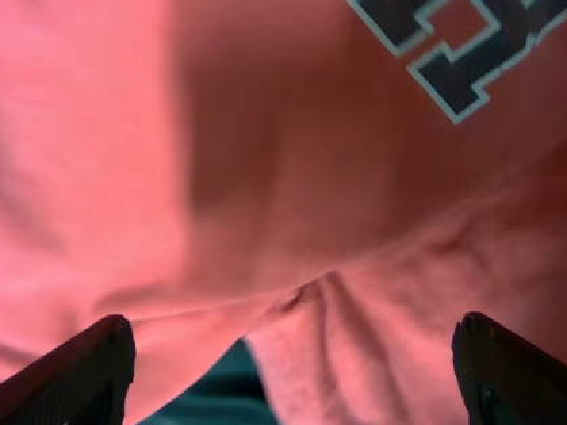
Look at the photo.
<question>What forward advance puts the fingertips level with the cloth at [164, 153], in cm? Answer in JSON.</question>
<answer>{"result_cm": 3.5}</answer>
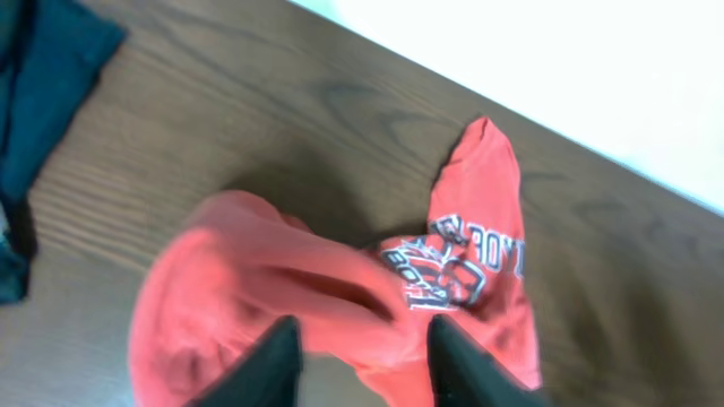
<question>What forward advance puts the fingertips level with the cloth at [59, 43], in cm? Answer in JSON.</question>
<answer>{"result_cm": 30.4}</answer>
